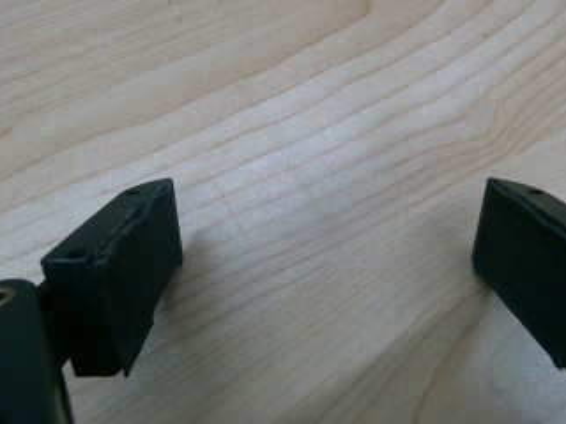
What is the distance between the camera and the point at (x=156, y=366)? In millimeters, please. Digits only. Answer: 94
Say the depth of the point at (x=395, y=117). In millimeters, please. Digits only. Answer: 121
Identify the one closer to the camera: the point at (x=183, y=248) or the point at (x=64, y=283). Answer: point at (x=64, y=283)
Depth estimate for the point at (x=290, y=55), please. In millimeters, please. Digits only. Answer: 133
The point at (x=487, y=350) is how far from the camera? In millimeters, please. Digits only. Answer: 92
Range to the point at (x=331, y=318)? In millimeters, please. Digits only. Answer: 97
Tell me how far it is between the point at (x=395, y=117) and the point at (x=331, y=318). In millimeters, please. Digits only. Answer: 67
